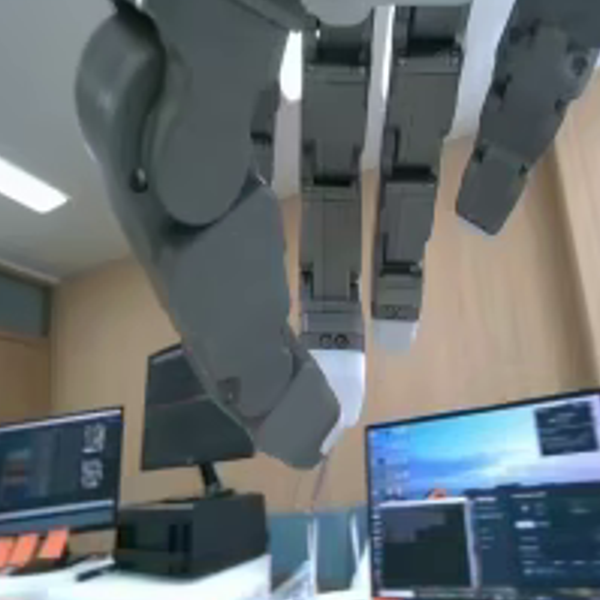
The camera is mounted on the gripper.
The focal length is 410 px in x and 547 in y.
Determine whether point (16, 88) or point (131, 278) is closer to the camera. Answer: Point (16, 88).
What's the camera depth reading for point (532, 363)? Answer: Around 2.39 m.
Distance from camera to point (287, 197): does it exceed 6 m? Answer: No.
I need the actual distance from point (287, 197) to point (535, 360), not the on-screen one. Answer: Roughly 1.98 m in a straight line.
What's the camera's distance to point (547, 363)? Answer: Close to 2.36 m.
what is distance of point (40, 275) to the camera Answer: Estimated at 4.42 m.
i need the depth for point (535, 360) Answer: About 2.39 m from the camera.
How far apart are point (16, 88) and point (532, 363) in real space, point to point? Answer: roughly 3.41 m
